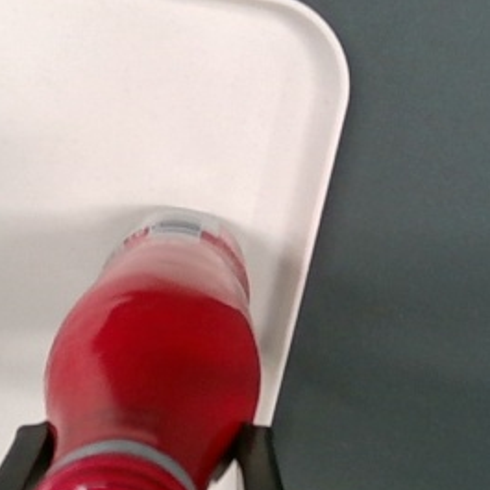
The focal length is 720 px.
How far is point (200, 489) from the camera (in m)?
0.136
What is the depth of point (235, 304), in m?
0.193
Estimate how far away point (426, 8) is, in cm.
27.5
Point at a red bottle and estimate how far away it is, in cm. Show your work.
Location: (154, 374)
Edges: (50, 422), (220, 459)
Apparent size = sqrt((220 - 50)^2 + (459 - 422)^2) = 174 px
Actual size: about 3.6 cm
Distance from the camera = focal length * actual size / apparent size = 720 * 3.6 / 174 = 14.9 cm
